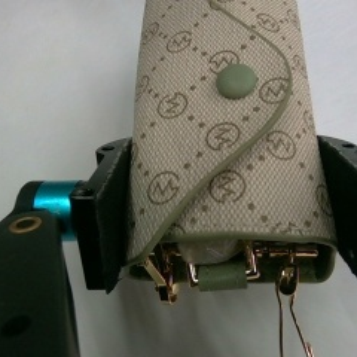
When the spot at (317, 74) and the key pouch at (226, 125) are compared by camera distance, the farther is the spot at (317, 74).
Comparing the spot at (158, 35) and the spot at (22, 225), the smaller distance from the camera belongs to the spot at (22, 225).
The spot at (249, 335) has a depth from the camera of 10.5 centimeters.
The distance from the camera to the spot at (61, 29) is 17.9 centimeters.
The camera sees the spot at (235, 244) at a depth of 8.4 centimeters.
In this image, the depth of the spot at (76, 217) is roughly 7.6 centimeters.
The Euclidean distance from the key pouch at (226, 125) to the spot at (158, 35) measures 4.6 centimeters.
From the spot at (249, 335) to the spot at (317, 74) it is 12.5 centimeters.
